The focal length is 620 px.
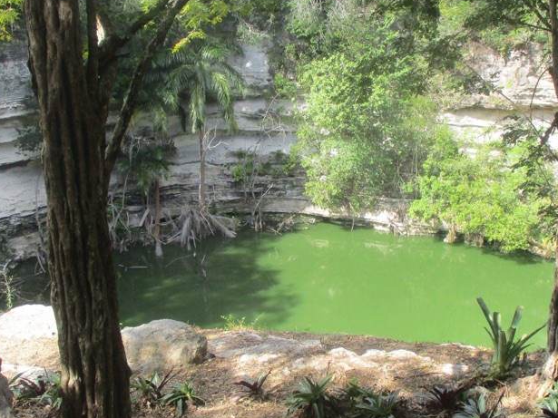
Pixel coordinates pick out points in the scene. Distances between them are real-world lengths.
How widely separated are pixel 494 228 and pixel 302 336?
8.58 m

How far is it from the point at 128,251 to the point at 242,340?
9.68 m

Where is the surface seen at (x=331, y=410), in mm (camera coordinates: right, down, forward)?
(360, 1363, 4300)

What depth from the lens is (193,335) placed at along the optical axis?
578cm

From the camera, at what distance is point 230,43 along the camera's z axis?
17.1 m

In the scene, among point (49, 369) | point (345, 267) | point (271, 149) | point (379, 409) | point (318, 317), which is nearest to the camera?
point (379, 409)

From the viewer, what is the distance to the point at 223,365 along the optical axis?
5.59 m

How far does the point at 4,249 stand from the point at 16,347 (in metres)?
9.14

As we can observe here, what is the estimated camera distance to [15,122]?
14.7 metres

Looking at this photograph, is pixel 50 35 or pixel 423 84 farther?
pixel 423 84

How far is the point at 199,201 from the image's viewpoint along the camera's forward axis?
16503 mm

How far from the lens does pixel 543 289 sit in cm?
1308

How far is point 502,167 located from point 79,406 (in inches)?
529

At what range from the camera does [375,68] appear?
238 inches

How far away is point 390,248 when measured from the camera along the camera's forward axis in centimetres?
1600

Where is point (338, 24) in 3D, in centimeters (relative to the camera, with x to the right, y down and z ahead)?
(159, -490, 1626)

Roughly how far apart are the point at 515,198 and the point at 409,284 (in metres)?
3.14

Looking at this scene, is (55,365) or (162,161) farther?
(162,161)

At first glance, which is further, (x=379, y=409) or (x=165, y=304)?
(x=165, y=304)

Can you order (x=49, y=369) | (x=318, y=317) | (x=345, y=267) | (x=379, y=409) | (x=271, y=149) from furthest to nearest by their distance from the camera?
(x=271, y=149) > (x=345, y=267) > (x=318, y=317) > (x=49, y=369) > (x=379, y=409)

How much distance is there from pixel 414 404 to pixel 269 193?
14.0 m

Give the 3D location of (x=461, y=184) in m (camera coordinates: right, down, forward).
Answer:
(4.38, -0.59, 14.82)

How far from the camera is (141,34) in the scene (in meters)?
3.09
